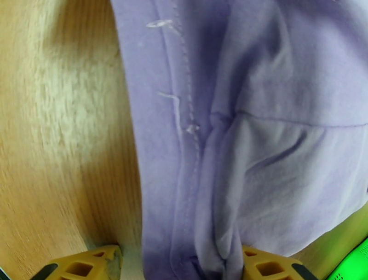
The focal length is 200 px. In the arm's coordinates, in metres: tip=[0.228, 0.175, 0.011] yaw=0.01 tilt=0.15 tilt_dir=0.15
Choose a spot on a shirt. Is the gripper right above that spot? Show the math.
Shirt: pixel (257, 138)
Spot straight below the gripper: (184, 249)
Offset right in the picture ≈ 0.028 m
Offset up in the picture ≈ 0.058 m
Picture right, in the arm's axes = (cos(yaw), sin(yaw)) = (cos(0.01), sin(0.01)) = (1.000, 0.010)
Picture up, in the arm's axes = (-sin(yaw), cos(yaw)) = (-0.010, 1.000)
Move = offset right * picture right + offset up * picture up = 0.028 * (1.000, 0.010) + 0.058 * (-0.010, 1.000) = (0.027, 0.058) m
Target = tip + move = (0.228, 0.175) + (0.027, 0.058) = (0.255, 0.233) m
Length of the move = sqrt(0.027^2 + 0.058^2) = 0.064 m
Lined up (within 0.02 m)? 0.064 >= 0.02, so no
